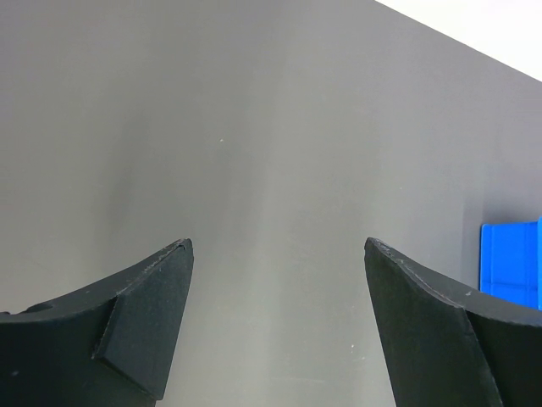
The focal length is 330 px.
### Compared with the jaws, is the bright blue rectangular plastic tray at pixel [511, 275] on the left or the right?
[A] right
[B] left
[A]

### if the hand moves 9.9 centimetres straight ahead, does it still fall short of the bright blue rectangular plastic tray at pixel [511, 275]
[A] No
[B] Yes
[B]

